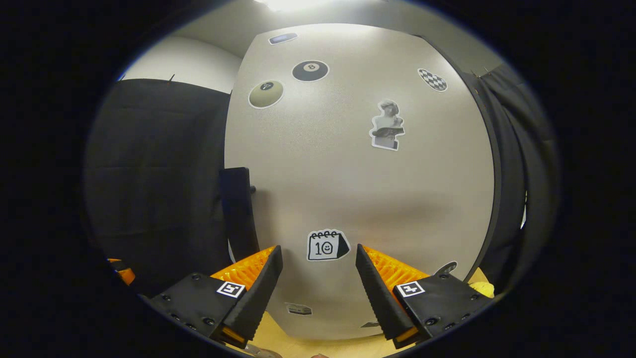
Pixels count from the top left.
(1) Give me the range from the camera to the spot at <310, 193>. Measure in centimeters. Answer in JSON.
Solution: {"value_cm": 17.2}
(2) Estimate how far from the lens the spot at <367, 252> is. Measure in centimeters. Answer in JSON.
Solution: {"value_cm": 13.0}
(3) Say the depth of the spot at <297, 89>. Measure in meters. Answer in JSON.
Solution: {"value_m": 0.181}
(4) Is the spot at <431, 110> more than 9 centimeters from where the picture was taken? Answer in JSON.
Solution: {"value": true}
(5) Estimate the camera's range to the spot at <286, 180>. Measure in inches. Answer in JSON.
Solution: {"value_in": 6.9}
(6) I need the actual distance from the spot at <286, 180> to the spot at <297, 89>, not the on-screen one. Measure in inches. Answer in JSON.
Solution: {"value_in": 5.6}
